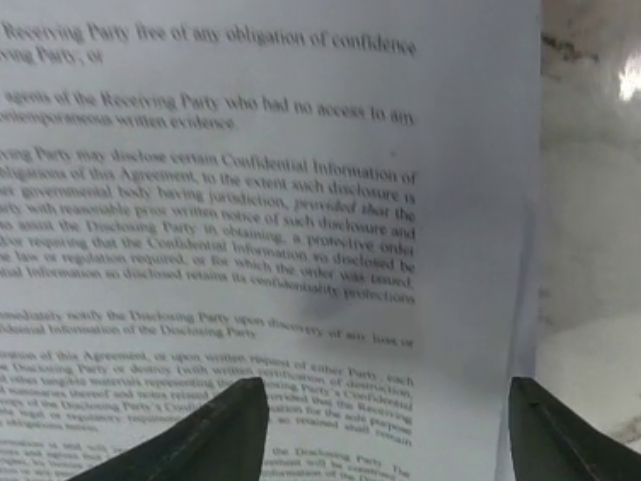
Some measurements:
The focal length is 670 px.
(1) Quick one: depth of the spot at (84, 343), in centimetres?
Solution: Approx. 18.4 cm
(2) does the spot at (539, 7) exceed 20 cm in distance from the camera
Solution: No
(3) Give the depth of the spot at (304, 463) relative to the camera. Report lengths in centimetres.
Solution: Approx. 19.4 cm
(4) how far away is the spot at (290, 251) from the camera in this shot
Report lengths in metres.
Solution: Approx. 0.155 m
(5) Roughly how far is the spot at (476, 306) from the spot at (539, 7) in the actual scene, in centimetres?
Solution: Approx. 6.6 cm
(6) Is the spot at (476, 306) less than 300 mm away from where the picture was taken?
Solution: Yes
